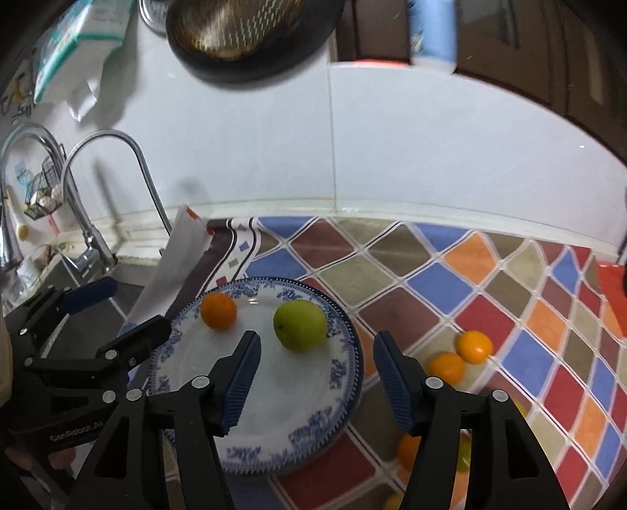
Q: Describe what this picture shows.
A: Black gripper jaws reach over a colourful tiled kitchen counter holding a patterned plate with a green and an orange fruit, with more fruit to the right and a sink and taps to the left.
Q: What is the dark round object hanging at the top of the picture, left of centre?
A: It is a dark frying pan.
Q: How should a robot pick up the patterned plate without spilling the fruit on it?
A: It should grip the rim firmly but gently and keep the plate level while lifting slowly.
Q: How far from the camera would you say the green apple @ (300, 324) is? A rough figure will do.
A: Roughly 20 cm.
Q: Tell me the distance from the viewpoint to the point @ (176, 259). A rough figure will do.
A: Roughly 30 cm.
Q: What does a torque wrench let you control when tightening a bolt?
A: It lets you control how much twisting force is applied to the bolt.
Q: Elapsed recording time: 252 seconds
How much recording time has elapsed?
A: 252 seconds
